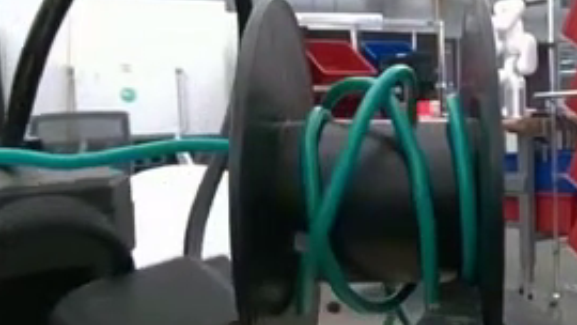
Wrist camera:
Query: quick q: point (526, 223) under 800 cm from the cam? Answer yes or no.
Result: yes
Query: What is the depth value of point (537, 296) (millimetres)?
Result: 3414 mm
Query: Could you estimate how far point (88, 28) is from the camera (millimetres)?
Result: 4423 mm
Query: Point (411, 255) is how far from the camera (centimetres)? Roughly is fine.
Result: 12 cm
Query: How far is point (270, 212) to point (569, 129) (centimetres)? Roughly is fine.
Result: 339 cm
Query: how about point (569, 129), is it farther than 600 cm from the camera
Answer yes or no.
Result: no
